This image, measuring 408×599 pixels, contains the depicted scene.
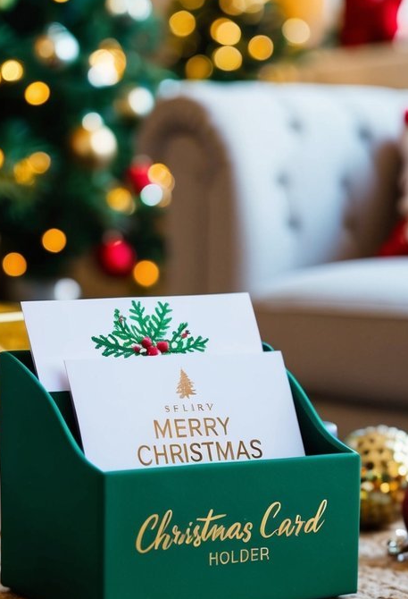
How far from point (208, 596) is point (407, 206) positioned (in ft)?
4.94

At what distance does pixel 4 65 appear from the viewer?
3.08m

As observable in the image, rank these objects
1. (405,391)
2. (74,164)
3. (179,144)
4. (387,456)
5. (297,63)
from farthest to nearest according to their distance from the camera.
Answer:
(297,63)
(74,164)
(179,144)
(405,391)
(387,456)

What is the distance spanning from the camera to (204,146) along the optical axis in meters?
2.06

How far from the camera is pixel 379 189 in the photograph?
224 centimetres

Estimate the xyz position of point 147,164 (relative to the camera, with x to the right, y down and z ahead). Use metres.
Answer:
(-0.16, -0.39, 3.42)

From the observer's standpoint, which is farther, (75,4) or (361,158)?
(75,4)

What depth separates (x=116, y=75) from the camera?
10.7ft

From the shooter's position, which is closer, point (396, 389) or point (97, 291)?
point (396, 389)

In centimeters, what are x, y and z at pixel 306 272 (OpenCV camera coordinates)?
(18, -5, 200)

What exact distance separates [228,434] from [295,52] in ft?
11.4

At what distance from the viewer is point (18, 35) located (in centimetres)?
325

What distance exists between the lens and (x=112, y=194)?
3.35 metres

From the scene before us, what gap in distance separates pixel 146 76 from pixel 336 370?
178 cm

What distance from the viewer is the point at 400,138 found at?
7.49 feet

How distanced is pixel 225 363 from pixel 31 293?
2594 millimetres

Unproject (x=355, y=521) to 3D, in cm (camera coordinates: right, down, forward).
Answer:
(9, 13, 70)

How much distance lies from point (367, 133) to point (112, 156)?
1.06m

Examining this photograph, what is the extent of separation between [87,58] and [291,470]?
271cm

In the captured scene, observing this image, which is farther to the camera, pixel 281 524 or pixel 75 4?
pixel 75 4

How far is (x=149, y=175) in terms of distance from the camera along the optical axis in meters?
3.41

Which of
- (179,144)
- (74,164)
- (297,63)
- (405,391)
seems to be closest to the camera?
(405,391)

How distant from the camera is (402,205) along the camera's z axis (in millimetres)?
2156
